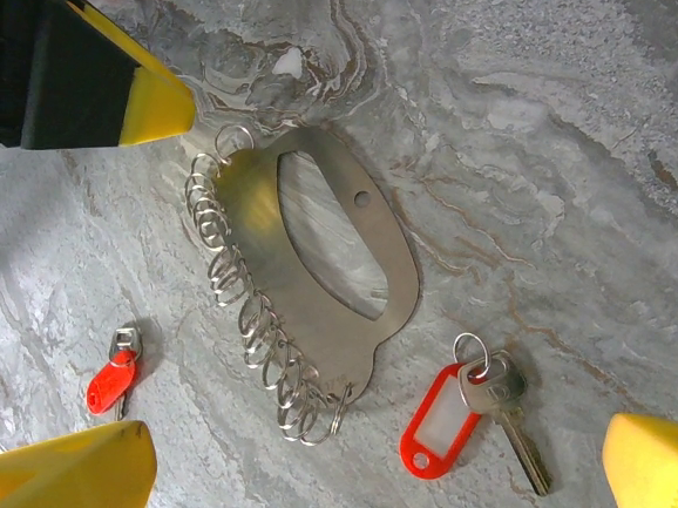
Pushing it away from the image centre, which direction does the red key located at [113, 380] go: left or right?
left

If I put my fingers on the left side of the red-tagged key located at [434, 439], from the camera's view, are they between the red-tagged key located at [434, 439] and the red key located at [113, 380]?
yes

